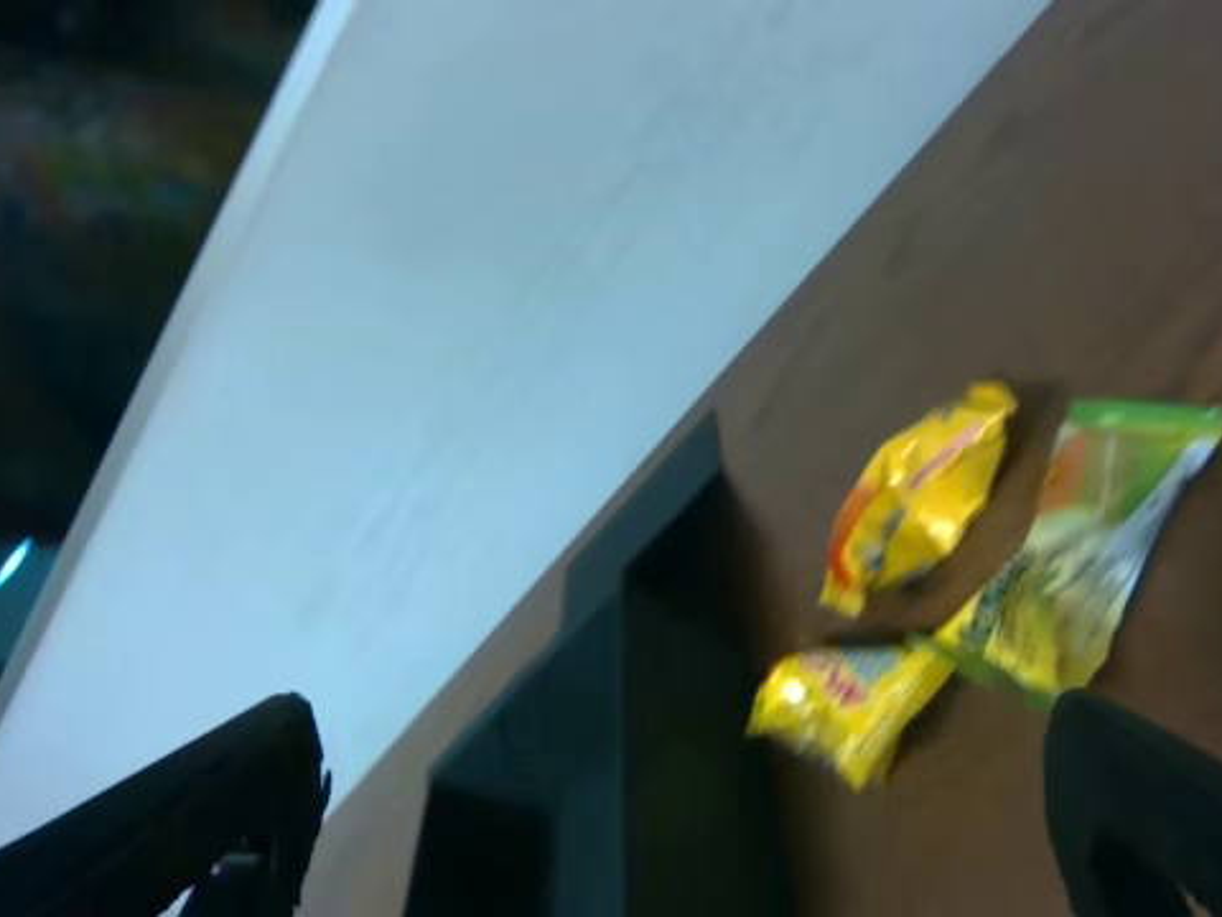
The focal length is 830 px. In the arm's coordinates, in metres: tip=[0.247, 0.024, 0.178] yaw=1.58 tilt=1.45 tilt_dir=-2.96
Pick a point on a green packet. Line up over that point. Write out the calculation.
Green packet: at (1024, 638)
Spot straight below the gripper: below the picture
Gap right in the picture ≈ -0.028 m
Gap up in the picture ≈ 0.118 m
Picture right, in the arm's axes = (cos(yaw), sin(yaw)) = (cos(1.58), sin(1.58)) = (-0.009, 1.000)
Picture up, in the arm's axes = (-sin(yaw), cos(yaw)) = (-1.000, -0.009)
Move = gap right * picture right + gap up * picture up = -0.028 * (-0.009, 1.000) + 0.118 * (-1.000, -0.009) = (-0.118, -0.029) m
Goal = tip + move = (0.247, 0.024) + (-0.118, -0.029) = (0.129, -0.005) m
Length of the move = sqrt((-0.118)^2 + (-0.029)^2) = 0.122 m
Lined up already (within 0.02 m)? 0.122 >= 0.02, so no
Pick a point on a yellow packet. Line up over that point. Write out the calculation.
Yellow packet: at (917, 497)
Spot straight below the gripper: below the picture
Gap right in the picture ≈ -0.047 m
Gap up in the picture ≈ 0.207 m
Picture right, in the arm's axes = (cos(yaw), sin(yaw)) = (cos(1.58), sin(1.58)) = (-0.009, 1.000)
Picture up, in the arm's axes = (-sin(yaw), cos(yaw)) = (-1.000, -0.009)
Move = gap right * picture right + gap up * picture up = -0.047 * (-0.009, 1.000) + 0.207 * (-1.000, -0.009) = (-0.207, -0.049) m
Goal = tip + move = (0.247, 0.024) + (-0.207, -0.049) = (0.040, -0.025) m
Length of the move = sqrt((-0.207)^2 + (-0.049)^2) = 0.213 m
Lined up already (within 0.02 m)? 0.213 >= 0.02, so no
